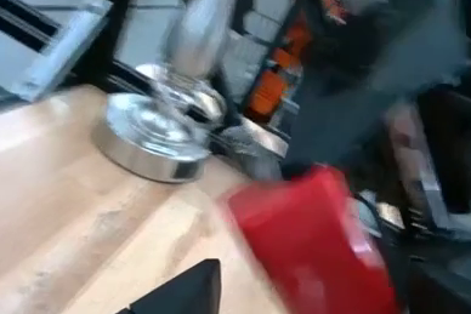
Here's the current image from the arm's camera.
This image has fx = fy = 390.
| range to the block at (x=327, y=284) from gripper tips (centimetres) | 1.9 |
